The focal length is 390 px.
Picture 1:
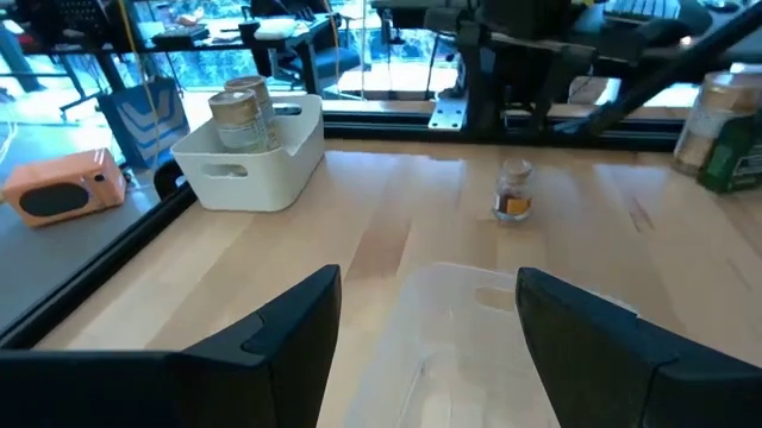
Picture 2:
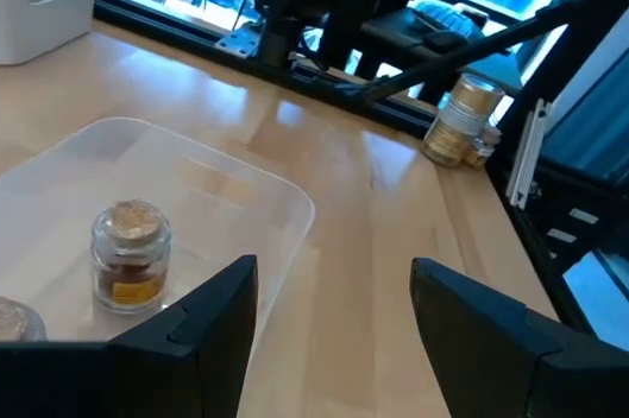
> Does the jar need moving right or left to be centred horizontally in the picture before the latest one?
left
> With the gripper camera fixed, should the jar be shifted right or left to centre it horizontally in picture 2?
right
